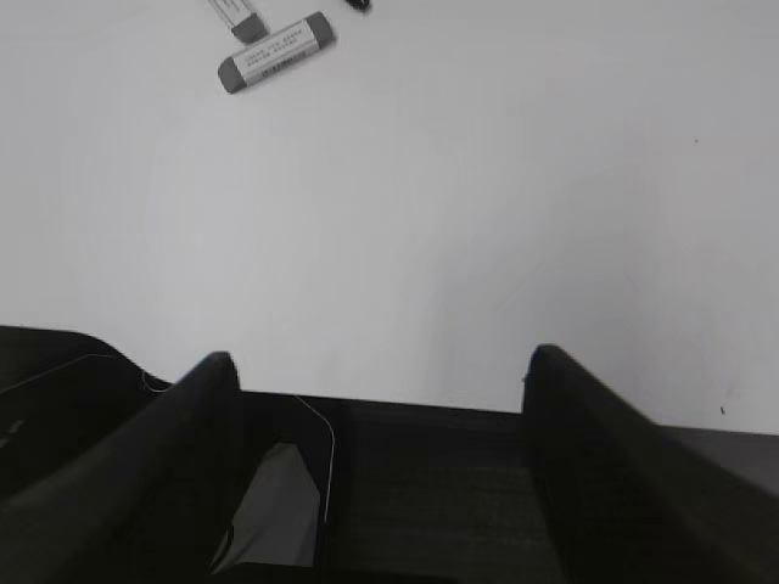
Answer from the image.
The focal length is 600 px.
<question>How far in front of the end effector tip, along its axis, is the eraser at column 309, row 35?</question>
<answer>~0.240 m.</answer>
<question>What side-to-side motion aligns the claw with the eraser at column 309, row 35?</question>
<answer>0.035 m left.</answer>
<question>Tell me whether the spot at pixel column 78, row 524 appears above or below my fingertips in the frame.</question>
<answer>Below.</answer>
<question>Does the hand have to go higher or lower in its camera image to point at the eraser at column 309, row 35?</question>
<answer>Up.</answer>
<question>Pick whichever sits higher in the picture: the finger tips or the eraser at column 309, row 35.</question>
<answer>The eraser at column 309, row 35.</answer>
